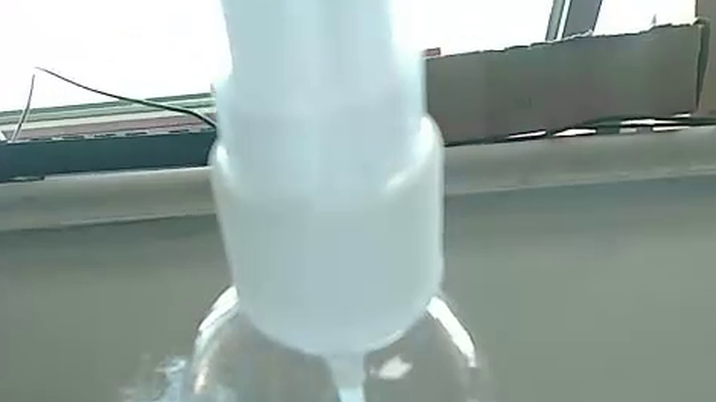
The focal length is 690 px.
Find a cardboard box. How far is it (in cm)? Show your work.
Pixel: (552, 86)
Opposite edges: (564, 40), (575, 125)
Apparent size = sqrt((575 - 564)^2 + (125 - 40)^2) = 86 px
True size ≈ 4.8 cm
Depth = focal length * true size / apparent size = 690 * 4.8 / 86 = 38.5 cm
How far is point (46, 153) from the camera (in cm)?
42.6
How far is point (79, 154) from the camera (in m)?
0.427
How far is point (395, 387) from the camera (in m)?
0.101
